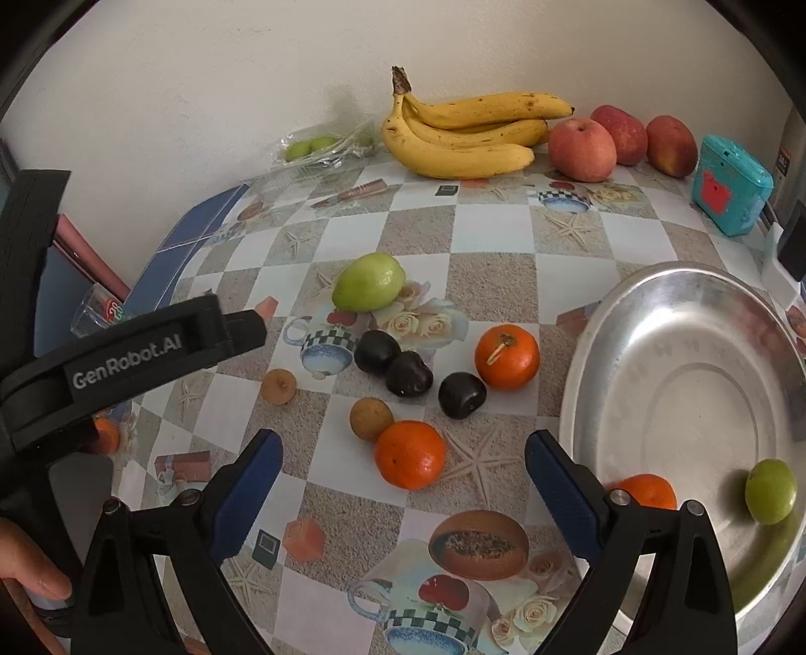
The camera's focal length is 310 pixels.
### What 3D move in camera directions (left/right, up/down, forward/back) takes the small brown round fruit at column 371, row 414 to the position of the orange at column 409, row 451? Report lengths in millimeters. No need to be exact. Use signs: + is right and up and forward.
[21, -13, -23]

### In the photo, compared with the green fruit at column 371, row 282, is the orange at column 409, row 451 down or up?
down

### width of the orange at column 409, row 451 less than 80 millimetres? (yes/no)
yes

